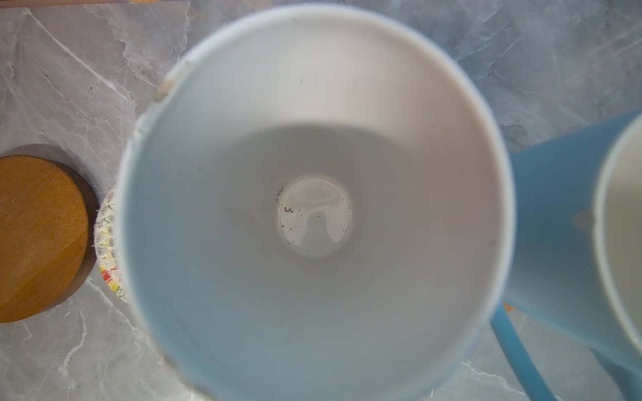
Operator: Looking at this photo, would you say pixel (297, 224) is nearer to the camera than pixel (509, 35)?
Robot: yes
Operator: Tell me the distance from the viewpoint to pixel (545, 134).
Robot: 18 cm
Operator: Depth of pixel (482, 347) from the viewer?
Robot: 16 cm
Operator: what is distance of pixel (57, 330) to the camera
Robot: 16 cm
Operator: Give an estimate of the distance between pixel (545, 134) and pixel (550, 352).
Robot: 15 cm
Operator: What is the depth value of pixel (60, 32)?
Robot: 19 cm
